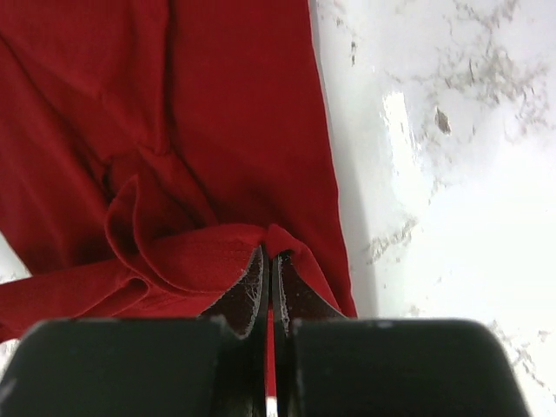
<question>How do the point at (355, 192) and the point at (419, 28) compare, which is closer to the camera?
(A) the point at (355, 192)
(B) the point at (419, 28)</question>
<answer>(B) the point at (419, 28)</answer>
<question>How far is the point at (129, 290) from where the picture was taken?
(A) 34.0 cm
(B) 17.8 cm
(C) 64.8 cm</question>
<answer>(B) 17.8 cm</answer>
<question>depth from camera for the point at (552, 306)
(A) 20.0 cm
(B) 9.3 cm</question>
<answer>(A) 20.0 cm</answer>
<question>So which is further, the point at (104, 205) or the point at (94, 68)?
(A) the point at (104, 205)
(B) the point at (94, 68)</question>
<answer>(A) the point at (104, 205)</answer>
<question>Where along the depth axis is the point at (241, 176), counting from the camera?
(A) 18.3 cm
(B) 34.1 cm
(C) 63.7 cm</question>
<answer>(A) 18.3 cm</answer>
